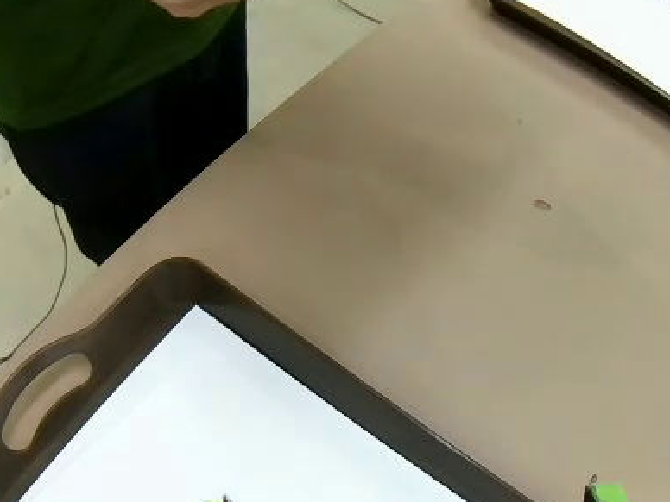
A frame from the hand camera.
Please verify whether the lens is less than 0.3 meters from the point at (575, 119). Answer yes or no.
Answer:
no
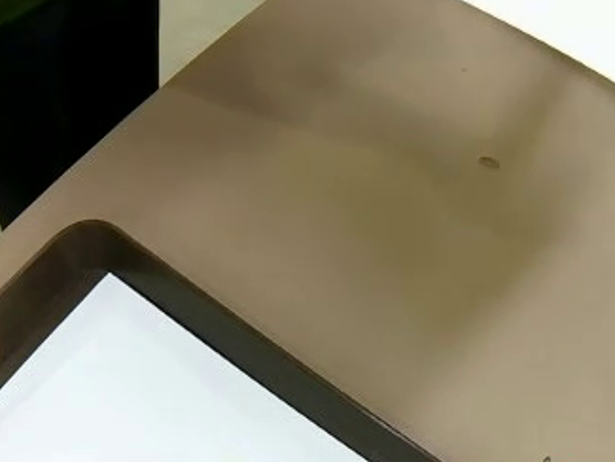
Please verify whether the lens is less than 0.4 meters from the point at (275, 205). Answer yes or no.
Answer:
no
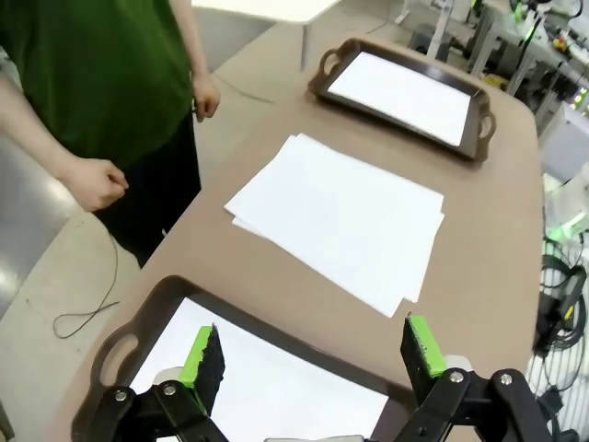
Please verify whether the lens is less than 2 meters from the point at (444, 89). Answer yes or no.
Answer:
yes
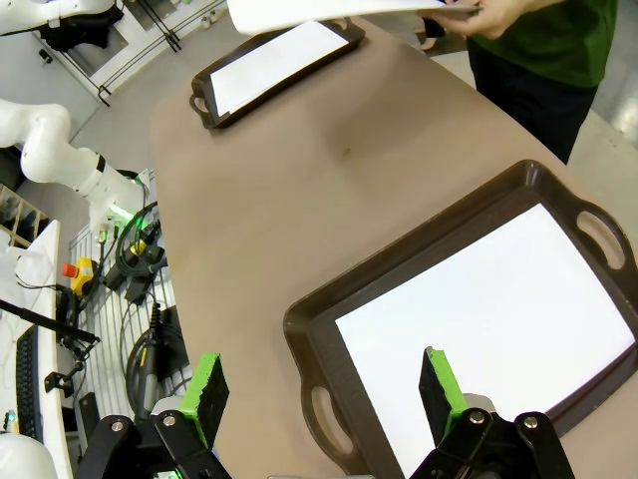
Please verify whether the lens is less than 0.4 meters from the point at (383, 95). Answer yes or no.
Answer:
no
